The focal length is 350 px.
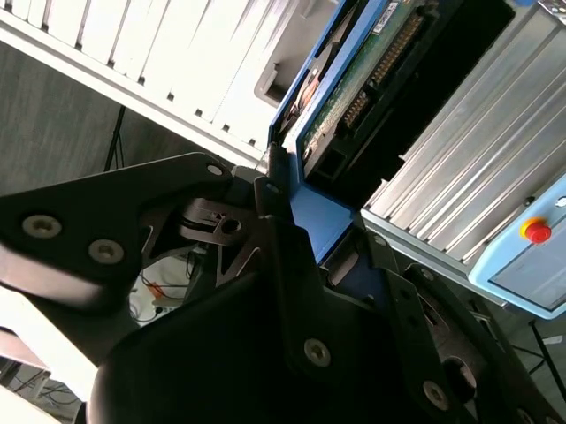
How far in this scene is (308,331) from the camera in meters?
0.069

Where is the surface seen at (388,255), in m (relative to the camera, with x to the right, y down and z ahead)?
(0.036, 0.016, 0.119)

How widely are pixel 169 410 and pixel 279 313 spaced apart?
0.087ft

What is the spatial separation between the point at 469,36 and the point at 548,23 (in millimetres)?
421

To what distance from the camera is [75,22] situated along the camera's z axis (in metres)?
0.400

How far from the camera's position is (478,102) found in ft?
1.454

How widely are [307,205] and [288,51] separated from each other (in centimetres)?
33.4

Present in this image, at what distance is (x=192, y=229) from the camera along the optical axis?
0.344ft

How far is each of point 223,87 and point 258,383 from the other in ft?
1.393

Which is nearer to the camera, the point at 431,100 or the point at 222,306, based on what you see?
the point at 222,306

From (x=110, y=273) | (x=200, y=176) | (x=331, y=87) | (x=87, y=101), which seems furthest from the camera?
(x=87, y=101)

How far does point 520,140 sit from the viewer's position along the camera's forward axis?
468 mm

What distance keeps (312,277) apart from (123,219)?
45mm

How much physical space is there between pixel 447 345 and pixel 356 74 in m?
0.095

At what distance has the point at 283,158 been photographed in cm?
15.3

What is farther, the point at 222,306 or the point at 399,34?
the point at 399,34

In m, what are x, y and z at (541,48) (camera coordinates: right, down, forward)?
(0.307, -0.192, 0.410)

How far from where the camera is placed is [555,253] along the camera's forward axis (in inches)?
20.52

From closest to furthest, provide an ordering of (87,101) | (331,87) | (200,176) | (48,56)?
(200,176)
(331,87)
(48,56)
(87,101)

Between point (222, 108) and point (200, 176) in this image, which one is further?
point (222, 108)

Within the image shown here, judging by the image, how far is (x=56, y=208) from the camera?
7.2 cm

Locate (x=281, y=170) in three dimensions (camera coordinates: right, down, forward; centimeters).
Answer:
(0.0, -1.5, 13.8)

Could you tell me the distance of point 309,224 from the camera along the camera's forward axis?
133 mm
